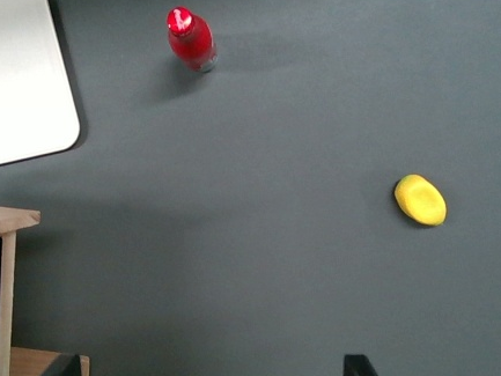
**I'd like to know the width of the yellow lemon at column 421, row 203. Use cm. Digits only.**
5.2

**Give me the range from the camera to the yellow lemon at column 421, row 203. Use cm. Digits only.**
62.6

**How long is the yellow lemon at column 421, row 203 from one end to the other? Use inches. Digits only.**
3.4

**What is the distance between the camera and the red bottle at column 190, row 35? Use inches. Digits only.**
19.2

